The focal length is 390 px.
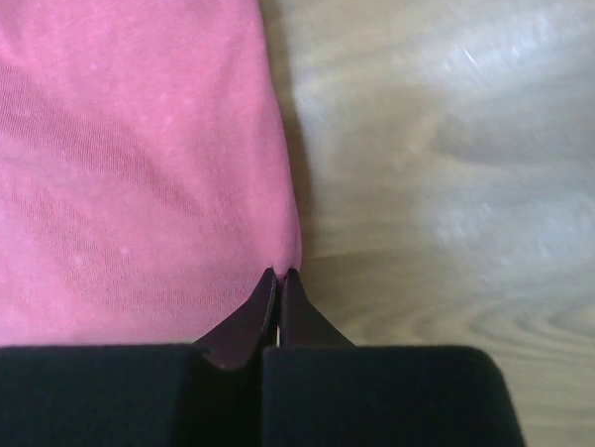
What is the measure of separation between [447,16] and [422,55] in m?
0.01

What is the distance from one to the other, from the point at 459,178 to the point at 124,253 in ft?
0.44

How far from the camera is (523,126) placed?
4.82 inches

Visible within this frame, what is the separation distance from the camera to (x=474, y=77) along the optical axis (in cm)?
12.2

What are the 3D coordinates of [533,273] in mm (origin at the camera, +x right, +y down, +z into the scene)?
(82, 17, 133)

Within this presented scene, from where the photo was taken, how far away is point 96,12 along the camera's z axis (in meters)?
0.14

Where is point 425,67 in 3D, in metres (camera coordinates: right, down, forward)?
(0.041, -0.050, 0.125)

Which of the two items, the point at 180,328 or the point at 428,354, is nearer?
the point at 428,354

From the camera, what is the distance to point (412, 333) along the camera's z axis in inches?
5.89

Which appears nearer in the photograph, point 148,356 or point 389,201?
point 148,356

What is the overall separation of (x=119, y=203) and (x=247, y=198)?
0.06 meters

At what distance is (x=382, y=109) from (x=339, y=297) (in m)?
0.07

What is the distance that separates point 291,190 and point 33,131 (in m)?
0.11

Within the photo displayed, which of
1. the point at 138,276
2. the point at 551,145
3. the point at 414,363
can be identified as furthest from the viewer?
the point at 138,276

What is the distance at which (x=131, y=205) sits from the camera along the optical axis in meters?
0.15

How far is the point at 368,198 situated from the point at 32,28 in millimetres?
143

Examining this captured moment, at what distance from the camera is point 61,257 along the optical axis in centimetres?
17.0

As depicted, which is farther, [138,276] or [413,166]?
[138,276]

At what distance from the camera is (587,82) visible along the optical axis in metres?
0.12

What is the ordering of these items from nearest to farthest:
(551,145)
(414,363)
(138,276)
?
(414,363), (551,145), (138,276)

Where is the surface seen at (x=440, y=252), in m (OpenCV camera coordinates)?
(0.051, 0.010, 0.139)

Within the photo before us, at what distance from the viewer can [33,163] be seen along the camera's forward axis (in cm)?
16.0

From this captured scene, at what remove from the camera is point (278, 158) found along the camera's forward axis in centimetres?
13.8
